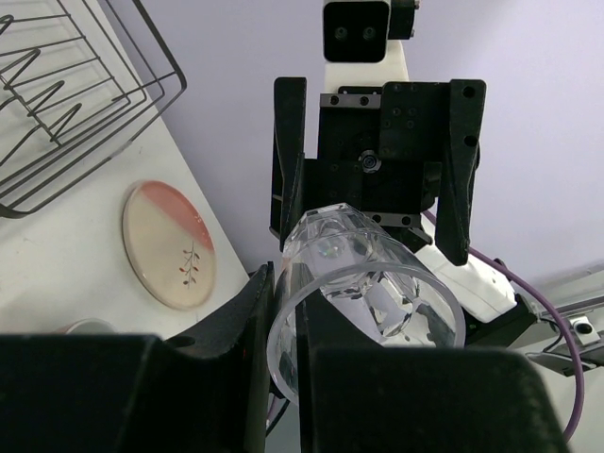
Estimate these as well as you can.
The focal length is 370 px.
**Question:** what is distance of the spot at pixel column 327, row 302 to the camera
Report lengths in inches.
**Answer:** Around 4.0 inches

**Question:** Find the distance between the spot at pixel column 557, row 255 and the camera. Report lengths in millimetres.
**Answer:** Around 819 millimetres

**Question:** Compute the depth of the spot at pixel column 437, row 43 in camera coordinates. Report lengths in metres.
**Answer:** Around 0.648 metres

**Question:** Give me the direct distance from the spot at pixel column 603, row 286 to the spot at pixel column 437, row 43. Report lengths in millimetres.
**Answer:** Around 665 millimetres

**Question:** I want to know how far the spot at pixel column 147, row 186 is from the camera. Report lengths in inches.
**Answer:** Around 22.1 inches

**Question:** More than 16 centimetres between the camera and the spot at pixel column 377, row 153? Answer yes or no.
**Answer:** Yes

